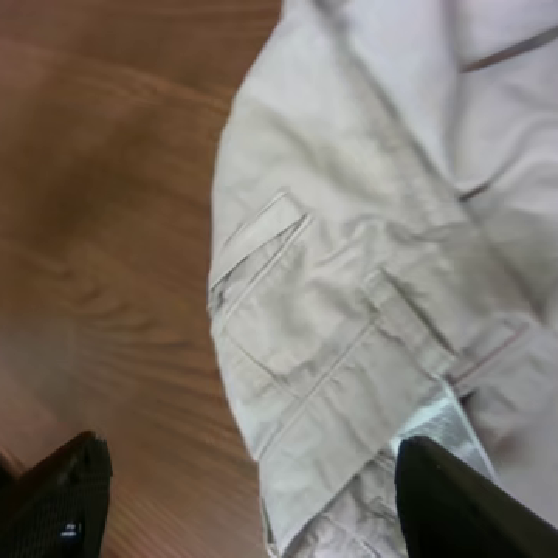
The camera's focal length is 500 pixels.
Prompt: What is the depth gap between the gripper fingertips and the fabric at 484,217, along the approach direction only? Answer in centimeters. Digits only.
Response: 15.9

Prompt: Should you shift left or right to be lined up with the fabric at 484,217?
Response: right

